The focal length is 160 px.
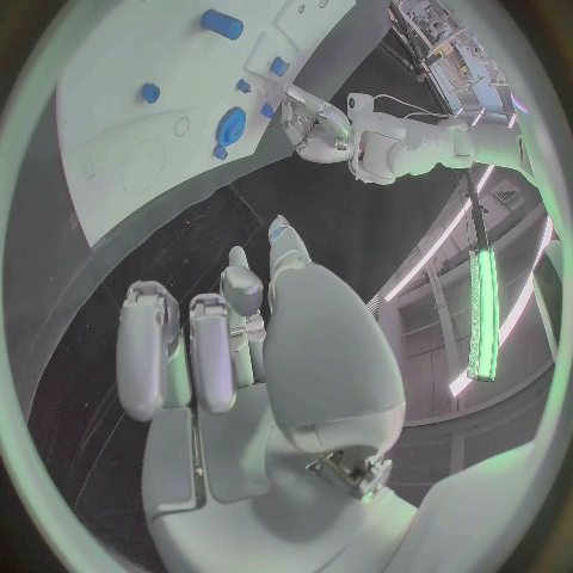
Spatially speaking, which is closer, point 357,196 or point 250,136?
point 250,136

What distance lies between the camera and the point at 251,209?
3.595 feet

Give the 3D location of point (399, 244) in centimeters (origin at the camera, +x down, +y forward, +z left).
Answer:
(-26.8, 106.2, -93.2)

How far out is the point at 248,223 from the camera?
42.21 inches

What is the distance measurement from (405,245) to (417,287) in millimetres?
1851

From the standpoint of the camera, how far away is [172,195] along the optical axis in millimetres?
258

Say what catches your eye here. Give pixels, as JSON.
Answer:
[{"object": "board", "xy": [119, 133]}]

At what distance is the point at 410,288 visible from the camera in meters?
2.295

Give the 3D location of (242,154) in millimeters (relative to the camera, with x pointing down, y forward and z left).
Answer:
(-266, 349, 97)

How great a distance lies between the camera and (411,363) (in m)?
2.060

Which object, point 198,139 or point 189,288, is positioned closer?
point 198,139

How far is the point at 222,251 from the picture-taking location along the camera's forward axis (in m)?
0.950

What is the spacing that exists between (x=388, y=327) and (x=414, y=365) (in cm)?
80.7

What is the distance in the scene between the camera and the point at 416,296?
218.5 cm

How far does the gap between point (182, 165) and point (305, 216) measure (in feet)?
3.202

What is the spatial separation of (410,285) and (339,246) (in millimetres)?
2123

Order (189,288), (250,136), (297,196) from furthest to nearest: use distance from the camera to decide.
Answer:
(297,196) → (189,288) → (250,136)

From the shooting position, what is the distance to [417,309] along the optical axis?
2.236 metres
